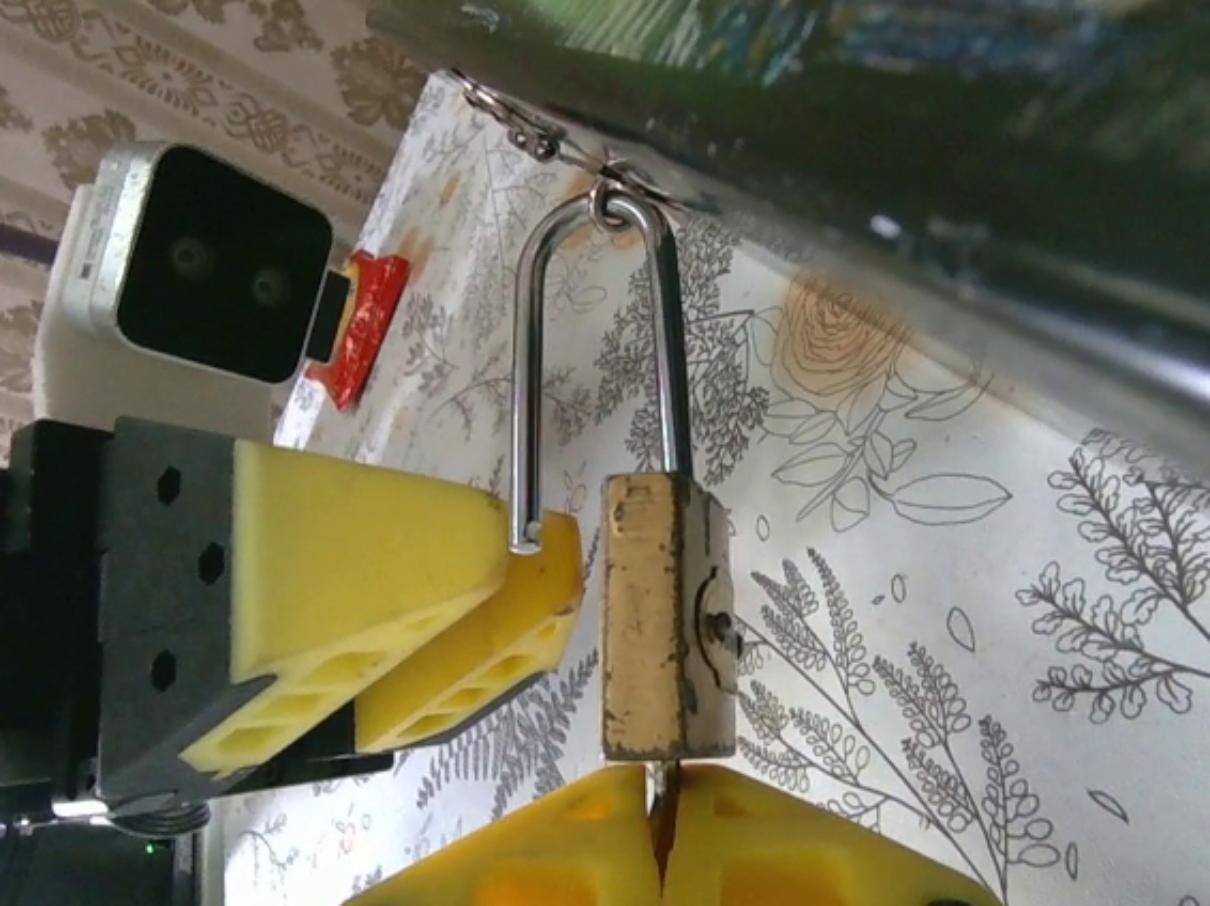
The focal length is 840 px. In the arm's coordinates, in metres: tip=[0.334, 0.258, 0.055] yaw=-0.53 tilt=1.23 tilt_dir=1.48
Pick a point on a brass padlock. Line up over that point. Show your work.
Brass padlock: at (668, 620)
Going straight down, the gripper lands at: (897, 846)
Error right in the image ~ 0.020 m, ignoring height (the point only appears left of the landing spot because of the viewpoint)
Error up in the image ~ 0.012 m
Image right, in the arm's axes = (cos(yaw), sin(yaw)) = (cos(-0.53), sin(-0.53)) = (0.863, -0.506)
Image up, in the arm's axes = (-sin(yaw), cos(yaw)) = (0.506, 0.863)
Move = error right * image right + error up * image up = 0.020 * (0.863, -0.506) + 0.012 * (0.506, 0.863) = (0.023, 0.000) m
Goal = tip + move = (0.334, 0.258) + (0.023, 0.000) = (0.357, 0.258) m
Distance to move = sqrt(0.023**2 + 0.000**2) = 0.023 m
Lined up before moving (within 0.02 m)? 0.023 >= 0.02, so no
